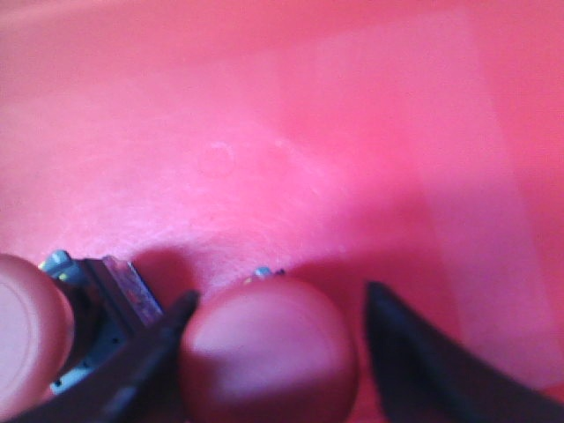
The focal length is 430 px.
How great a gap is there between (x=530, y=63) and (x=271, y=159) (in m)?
0.112

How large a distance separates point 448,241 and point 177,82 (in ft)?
0.422

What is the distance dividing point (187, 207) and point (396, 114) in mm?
94

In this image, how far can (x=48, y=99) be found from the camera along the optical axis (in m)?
0.189

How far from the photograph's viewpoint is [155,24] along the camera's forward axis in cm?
19.2

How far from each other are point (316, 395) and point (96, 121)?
0.152 m

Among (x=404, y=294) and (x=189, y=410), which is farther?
(x=404, y=294)

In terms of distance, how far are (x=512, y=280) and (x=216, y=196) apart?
0.118 meters

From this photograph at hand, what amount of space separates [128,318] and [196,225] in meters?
0.051

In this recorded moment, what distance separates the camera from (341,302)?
16.6cm

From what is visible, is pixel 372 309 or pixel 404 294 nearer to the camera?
pixel 372 309

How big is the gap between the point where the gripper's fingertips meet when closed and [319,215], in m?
0.064

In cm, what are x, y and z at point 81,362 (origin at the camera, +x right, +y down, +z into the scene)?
(-5.5, 4.5, 12.2)

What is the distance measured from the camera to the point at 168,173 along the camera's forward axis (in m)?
0.180

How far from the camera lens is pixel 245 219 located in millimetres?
175

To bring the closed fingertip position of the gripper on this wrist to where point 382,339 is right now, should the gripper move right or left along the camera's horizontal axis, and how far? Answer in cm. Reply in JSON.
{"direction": "right", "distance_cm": 1.7}

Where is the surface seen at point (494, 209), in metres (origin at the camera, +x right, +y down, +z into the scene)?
(0.083, 0.003, 0.169)

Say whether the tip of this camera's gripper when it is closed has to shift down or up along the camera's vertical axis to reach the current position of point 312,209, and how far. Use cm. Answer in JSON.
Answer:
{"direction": "up", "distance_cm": 2.9}

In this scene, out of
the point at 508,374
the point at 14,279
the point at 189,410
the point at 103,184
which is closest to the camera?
the point at 189,410

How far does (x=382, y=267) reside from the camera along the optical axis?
168 millimetres

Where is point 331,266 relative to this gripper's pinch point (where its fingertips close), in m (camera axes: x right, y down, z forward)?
(0.018, -0.006, 0.053)

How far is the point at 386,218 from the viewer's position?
0.562 ft

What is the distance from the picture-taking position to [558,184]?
16.9 cm

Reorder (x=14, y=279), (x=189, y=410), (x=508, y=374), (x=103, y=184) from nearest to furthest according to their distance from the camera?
1. (x=189, y=410)
2. (x=14, y=279)
3. (x=508, y=374)
4. (x=103, y=184)

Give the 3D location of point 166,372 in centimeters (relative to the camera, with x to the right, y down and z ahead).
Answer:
(-2.0, 3.1, 7.9)

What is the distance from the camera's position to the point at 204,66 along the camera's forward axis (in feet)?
0.613
